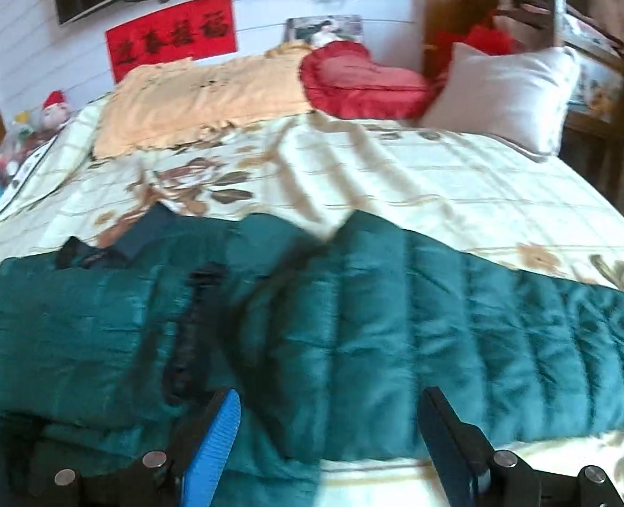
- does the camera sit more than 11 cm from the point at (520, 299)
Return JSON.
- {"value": true}
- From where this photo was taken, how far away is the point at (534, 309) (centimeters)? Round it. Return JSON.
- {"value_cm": 21}
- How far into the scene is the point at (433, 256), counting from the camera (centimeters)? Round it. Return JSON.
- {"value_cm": 22}
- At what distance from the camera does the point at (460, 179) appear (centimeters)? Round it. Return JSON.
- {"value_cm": 42}
